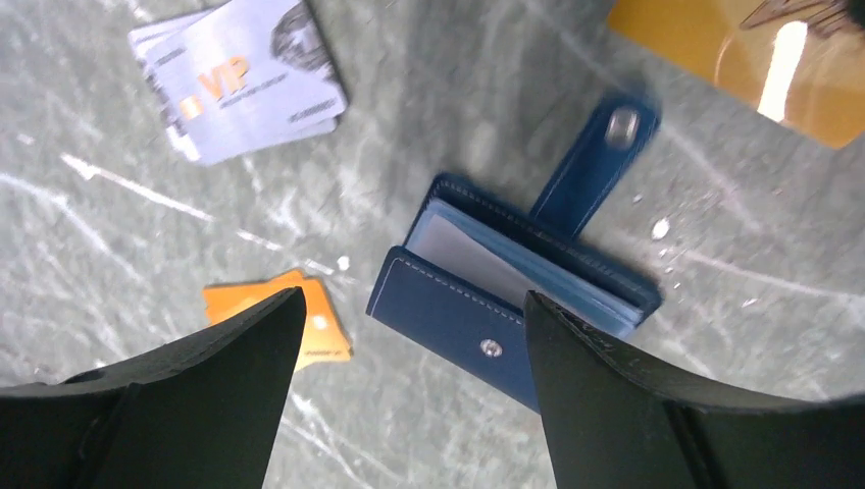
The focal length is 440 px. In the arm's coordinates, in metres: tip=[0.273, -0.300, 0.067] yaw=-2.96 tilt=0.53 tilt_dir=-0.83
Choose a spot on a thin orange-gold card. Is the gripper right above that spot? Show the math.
Thin orange-gold card: at (776, 50)
Spot straight below the gripper: (445, 251)
Gap right in the image: about 0.100 m
Gap up in the image: about 0.078 m
Image right, in the arm's axes = (cos(yaw), sin(yaw)) = (cos(-2.96), sin(-2.96)) = (-0.984, -0.181)
Image up, in the arm's axes = (-sin(yaw), cos(yaw)) = (0.181, -0.984)
Move = gap right * image right + gap up * image up = 0.100 * (-0.984, -0.181) + 0.078 * (0.181, -0.984) = (-0.084, -0.095) m
Goal = tip + move = (0.273, -0.300) + (-0.084, -0.095) = (0.189, -0.395) m
Length of the move = sqrt((-0.084)^2 + (-0.095)^2) = 0.127 m
Lined up (within 0.02 m)? 0.127 >= 0.02, so no
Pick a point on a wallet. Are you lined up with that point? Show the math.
Wallet: at (485, 252)
Spot straight below the gripper: (445, 251)
Gap right in the image: about 0.017 m
Gap up in the image: about 0.002 m
Image right, in the arm's axes = (cos(yaw), sin(yaw)) = (cos(-2.96), sin(-2.96)) = (-0.984, -0.181)
Image up, in the arm's axes = (-sin(yaw), cos(yaw)) = (0.181, -0.984)
Move = gap right * image right + gap up * image up = 0.017 * (-0.984, -0.181) + 0.002 * (0.181, -0.984) = (-0.016, -0.005) m
Goal = tip + move = (0.273, -0.300) + (-0.016, -0.005) = (0.257, -0.305) m
Length of the move = sqrt((-0.016)^2 + (-0.005)^2) = 0.017 m
Lined up (within 0.02 m)? 0.017 < 0.02, so yes
